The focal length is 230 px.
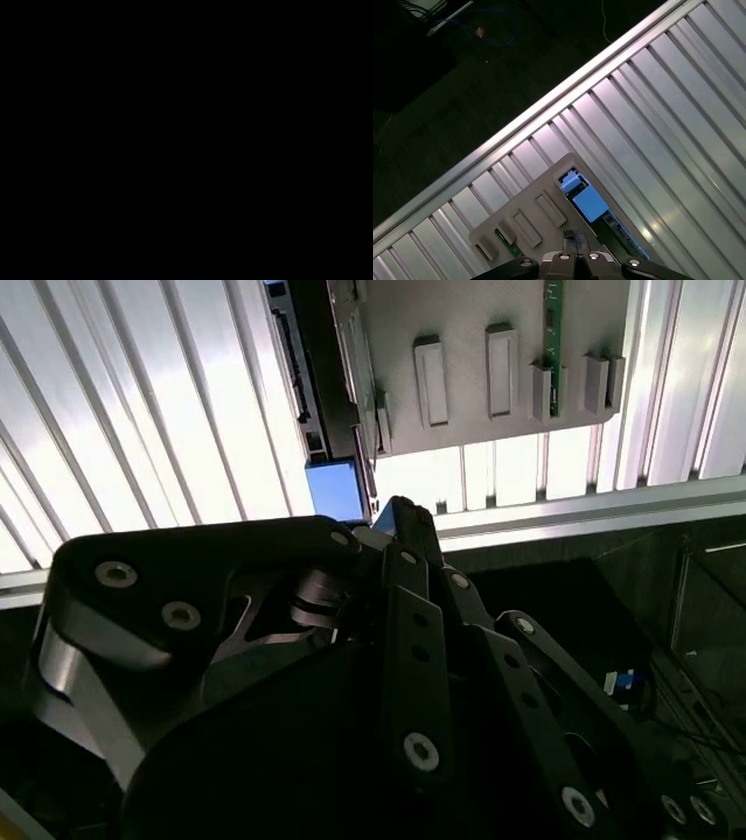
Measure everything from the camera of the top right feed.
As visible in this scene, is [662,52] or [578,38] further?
[578,38]

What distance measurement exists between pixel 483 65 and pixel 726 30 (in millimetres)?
1049

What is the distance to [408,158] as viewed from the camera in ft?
3.72

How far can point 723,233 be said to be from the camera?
1.143 feet

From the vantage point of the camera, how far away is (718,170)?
353mm

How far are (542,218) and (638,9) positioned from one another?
1.22 meters

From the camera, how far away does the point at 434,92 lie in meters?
1.15

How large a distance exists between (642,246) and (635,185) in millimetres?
91

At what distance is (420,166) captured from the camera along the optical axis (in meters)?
1.13

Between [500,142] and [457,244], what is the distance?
17.0 centimetres

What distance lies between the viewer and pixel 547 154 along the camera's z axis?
357mm

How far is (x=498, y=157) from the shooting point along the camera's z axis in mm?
357

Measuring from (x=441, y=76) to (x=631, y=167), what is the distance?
3.734 feet

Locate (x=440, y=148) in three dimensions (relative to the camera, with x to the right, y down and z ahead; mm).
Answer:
(-587, 28, 1133)

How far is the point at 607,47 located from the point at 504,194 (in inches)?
11.06

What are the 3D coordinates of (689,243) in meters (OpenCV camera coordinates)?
(0.198, 0.153, 0.348)

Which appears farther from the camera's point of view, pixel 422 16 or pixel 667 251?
pixel 422 16

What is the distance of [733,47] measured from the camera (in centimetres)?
35.8

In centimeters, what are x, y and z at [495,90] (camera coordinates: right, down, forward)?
(-31.9, -26.3, 114.7)

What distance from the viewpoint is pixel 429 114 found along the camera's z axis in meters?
1.14

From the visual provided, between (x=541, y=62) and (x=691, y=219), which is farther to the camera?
(x=541, y=62)
